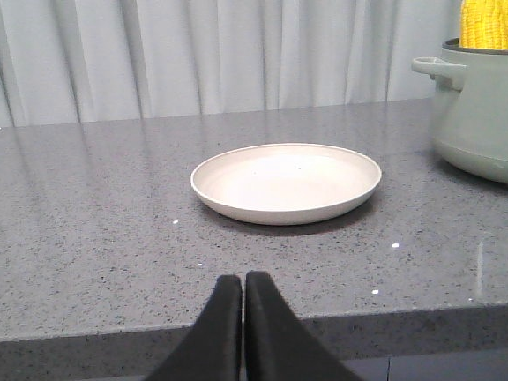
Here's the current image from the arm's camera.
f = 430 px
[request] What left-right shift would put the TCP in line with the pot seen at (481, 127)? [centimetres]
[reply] 23.8 cm to the right
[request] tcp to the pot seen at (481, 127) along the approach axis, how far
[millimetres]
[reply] 311 mm
